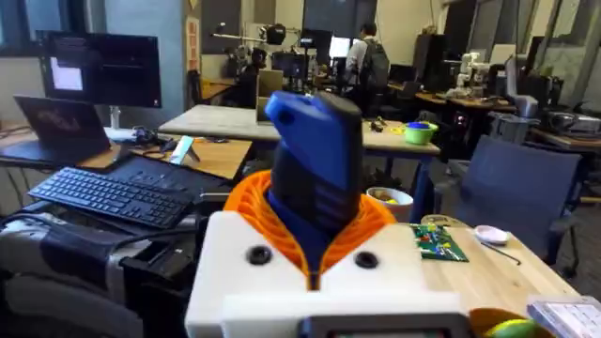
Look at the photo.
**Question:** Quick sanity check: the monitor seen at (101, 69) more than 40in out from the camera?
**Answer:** yes

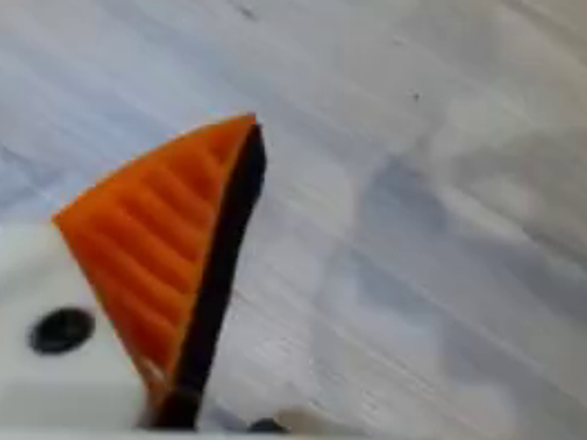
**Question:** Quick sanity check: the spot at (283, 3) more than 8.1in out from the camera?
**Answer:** yes

